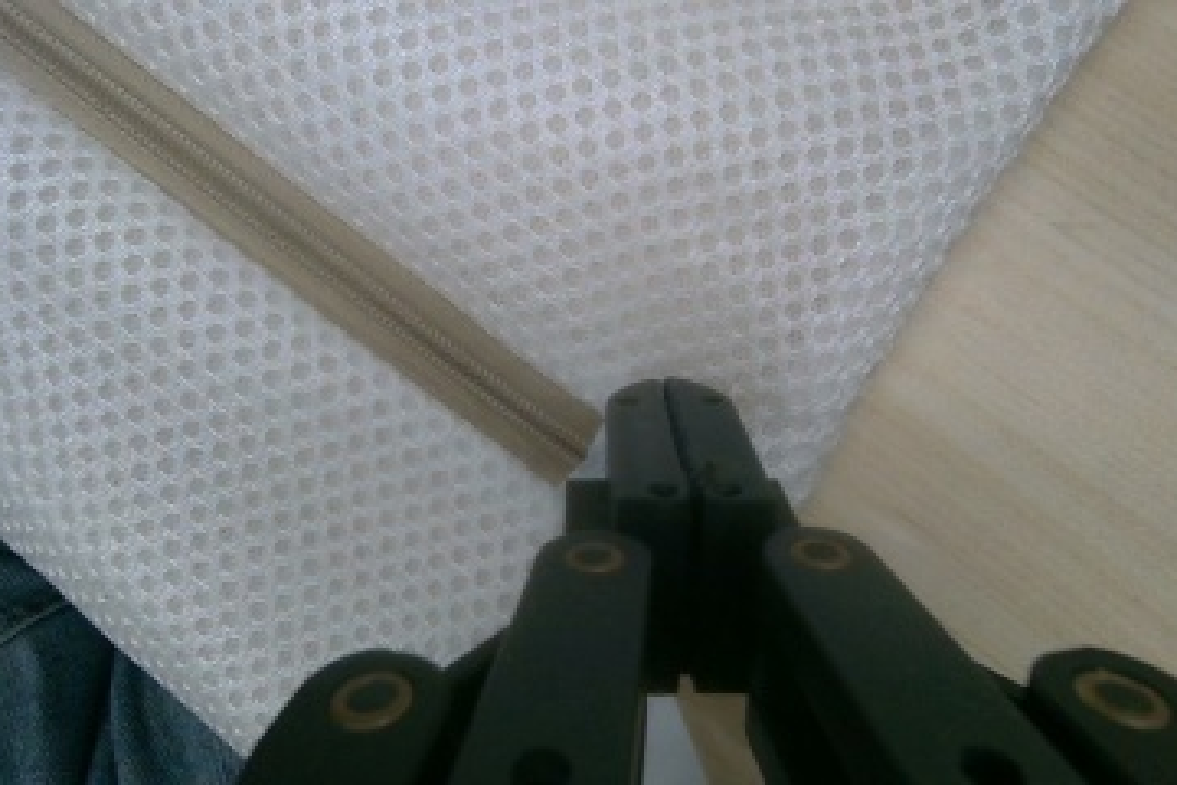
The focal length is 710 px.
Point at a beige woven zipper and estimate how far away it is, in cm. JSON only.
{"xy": [116, 99], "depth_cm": 12.3}
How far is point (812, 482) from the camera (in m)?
0.108
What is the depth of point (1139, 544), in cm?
10.3
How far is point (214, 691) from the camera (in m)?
0.099
